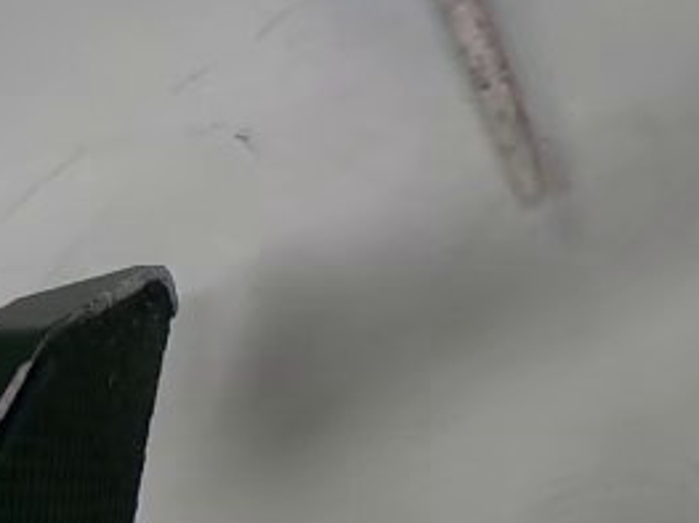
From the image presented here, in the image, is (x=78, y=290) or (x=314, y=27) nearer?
(x=78, y=290)

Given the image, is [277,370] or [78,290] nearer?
[78,290]

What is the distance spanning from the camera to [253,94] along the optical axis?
0.397 ft

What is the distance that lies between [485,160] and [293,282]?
0.085ft

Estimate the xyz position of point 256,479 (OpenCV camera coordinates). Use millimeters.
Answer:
(-10, 24, 116)

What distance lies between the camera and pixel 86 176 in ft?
0.396

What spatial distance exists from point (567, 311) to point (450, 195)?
0.062 ft

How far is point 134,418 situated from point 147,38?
0.163 feet

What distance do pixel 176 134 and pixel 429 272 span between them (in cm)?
3.3

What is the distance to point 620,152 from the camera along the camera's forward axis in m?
0.119

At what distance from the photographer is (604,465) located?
0.116 m

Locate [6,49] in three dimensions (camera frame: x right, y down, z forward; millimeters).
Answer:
(-39, -25, 122)

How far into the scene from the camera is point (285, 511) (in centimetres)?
11.6

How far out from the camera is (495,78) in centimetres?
11.6

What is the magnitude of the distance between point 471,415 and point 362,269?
20 millimetres

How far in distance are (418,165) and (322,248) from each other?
0.048ft

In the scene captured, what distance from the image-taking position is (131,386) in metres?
0.092

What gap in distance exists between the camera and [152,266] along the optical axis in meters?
0.108

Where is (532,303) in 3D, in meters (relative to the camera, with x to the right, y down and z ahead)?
(0.021, 0.005, 0.118)

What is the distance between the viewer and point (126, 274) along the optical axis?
10.1cm
